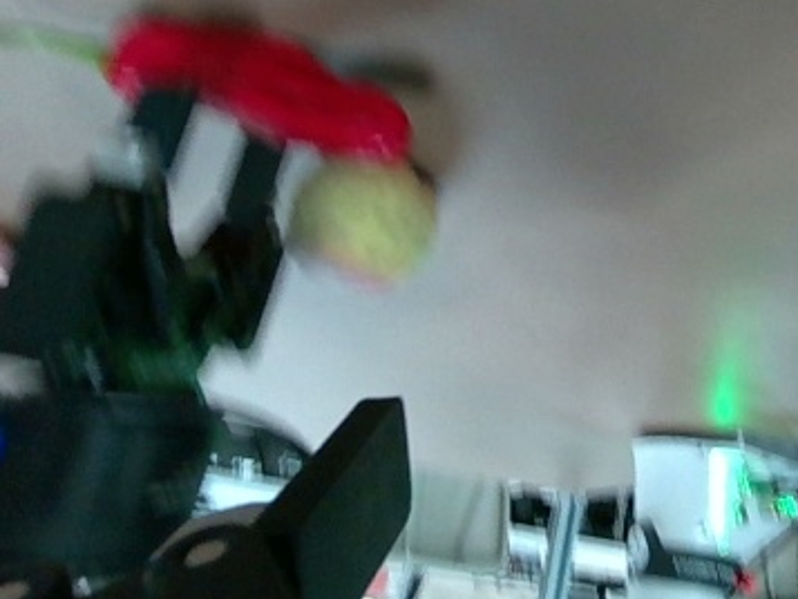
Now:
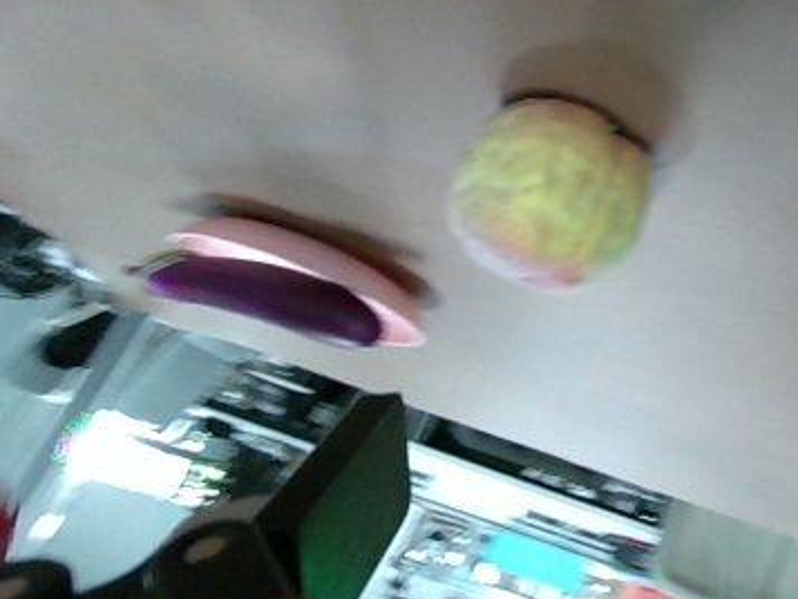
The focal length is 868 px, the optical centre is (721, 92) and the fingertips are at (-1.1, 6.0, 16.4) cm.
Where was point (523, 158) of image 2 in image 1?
[355, 199]
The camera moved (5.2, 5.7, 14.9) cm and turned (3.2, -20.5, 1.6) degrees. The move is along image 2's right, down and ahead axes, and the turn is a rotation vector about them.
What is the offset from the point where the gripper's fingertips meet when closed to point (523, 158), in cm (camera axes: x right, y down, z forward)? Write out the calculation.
In image 1: (355, 199)
Lens distortion: small
Corrected for the turn = (355, 199) rotated by (-3.2, 20.5, -1.6) degrees = (687, 244)
Parallax in x = 687 − 523 = 164 px
Pixels from centre = 687 − 721 = -34 px
Depth = (focal length × move right − pixels from centre × move ahead) ÷ parallax = (868 × 5.2 − (-34) × 14.9) ÷ 164 = (4513.6 − (-506.6)) ÷ 164 = 5020.2 ÷ 164 = 30.6 cm
Right of the camera = (x − centre x) × depth ÷ focal length = (523 − 721) × 30.6 ÷ 868 = -7.0 cm
Down from the camera = (y − centre y) × depth ÷ focal length = (158 − 92) × 30.6 ÷ 868 = 2.3 cm
From the fingertips = (right, down, depth) − fingertips = (-7.0, 2.3, 30.6) − (-1.1, 6.0, 16.4) = (-5.9, -3.7, 14.2) cm
Between the fingers? no
